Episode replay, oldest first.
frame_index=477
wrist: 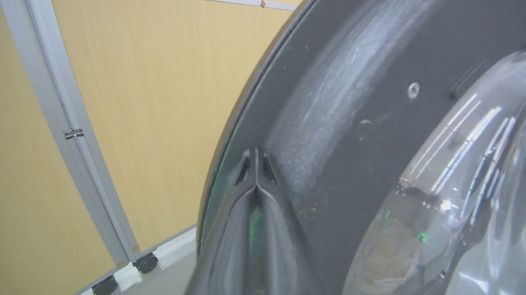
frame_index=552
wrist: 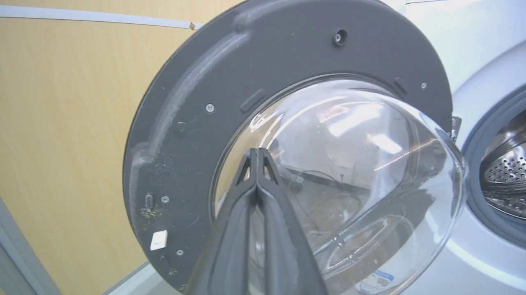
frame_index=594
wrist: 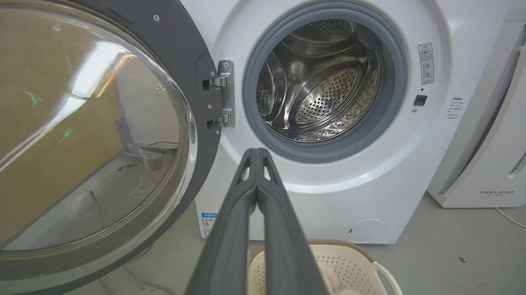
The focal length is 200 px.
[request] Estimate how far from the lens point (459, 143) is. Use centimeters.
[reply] 68.8 cm
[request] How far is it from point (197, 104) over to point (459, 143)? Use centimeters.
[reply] 89.9 cm
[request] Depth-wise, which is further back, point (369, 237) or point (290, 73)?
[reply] point (290, 73)
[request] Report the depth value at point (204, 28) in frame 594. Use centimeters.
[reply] 34.9 cm
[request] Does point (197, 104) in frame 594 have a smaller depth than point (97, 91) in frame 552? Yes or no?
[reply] yes
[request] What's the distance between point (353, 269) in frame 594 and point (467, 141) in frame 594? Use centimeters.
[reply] 61.5 cm
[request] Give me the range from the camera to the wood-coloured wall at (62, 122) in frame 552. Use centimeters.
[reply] 39.9 cm
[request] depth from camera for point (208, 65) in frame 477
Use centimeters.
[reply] 56.4 cm
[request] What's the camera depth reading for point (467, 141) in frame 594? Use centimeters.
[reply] 65.7 cm
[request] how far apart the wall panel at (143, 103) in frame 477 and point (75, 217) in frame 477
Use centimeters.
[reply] 33.3 cm
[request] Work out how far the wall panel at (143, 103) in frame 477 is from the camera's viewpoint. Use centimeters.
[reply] 50.2 cm
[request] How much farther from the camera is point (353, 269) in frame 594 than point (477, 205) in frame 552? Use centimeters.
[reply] 11.9 cm
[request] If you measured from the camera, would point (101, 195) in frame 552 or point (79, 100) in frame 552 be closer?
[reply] point (79, 100) in frame 552
